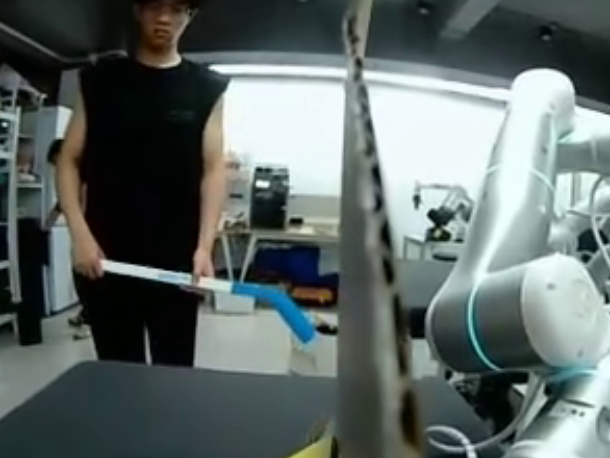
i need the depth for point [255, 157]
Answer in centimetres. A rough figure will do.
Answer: Approx. 473 centimetres.
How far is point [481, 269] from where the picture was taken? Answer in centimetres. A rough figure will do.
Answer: Approx. 41 centimetres.
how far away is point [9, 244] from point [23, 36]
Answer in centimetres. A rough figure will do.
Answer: Approx. 234 centimetres.
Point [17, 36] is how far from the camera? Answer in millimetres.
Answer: Approx. 3560 millimetres.
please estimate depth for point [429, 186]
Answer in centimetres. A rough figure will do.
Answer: Approx. 429 centimetres.
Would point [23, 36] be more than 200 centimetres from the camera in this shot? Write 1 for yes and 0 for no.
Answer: 1
